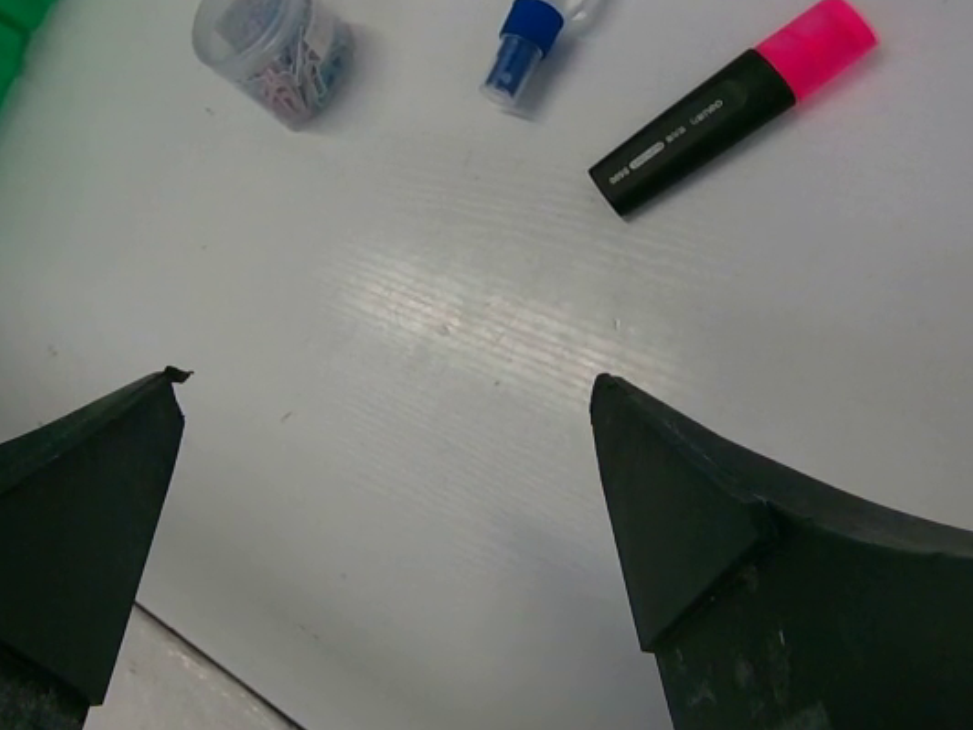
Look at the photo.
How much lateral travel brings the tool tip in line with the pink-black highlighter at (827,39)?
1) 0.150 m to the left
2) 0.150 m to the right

2)

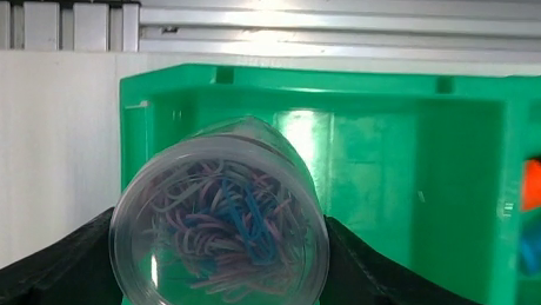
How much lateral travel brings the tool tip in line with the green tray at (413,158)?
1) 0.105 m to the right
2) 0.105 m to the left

1)

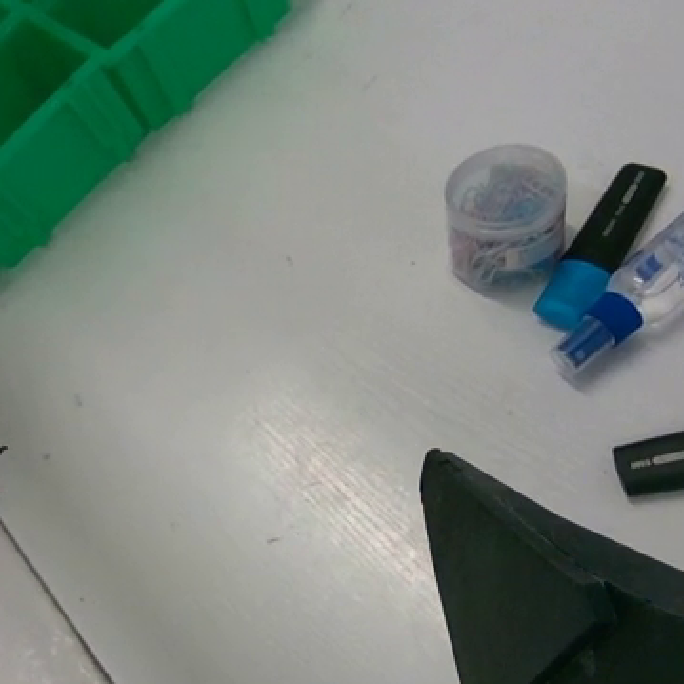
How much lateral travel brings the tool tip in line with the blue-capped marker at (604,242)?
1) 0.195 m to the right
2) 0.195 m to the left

1)

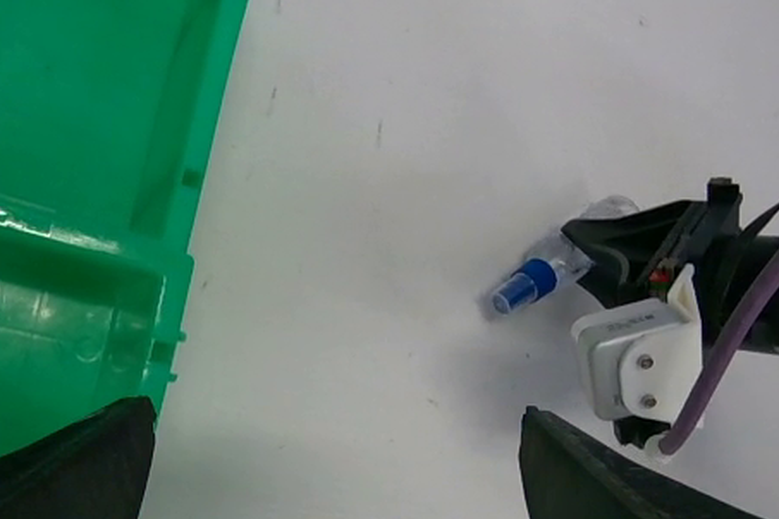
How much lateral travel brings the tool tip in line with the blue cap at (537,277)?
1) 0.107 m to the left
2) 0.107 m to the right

2)

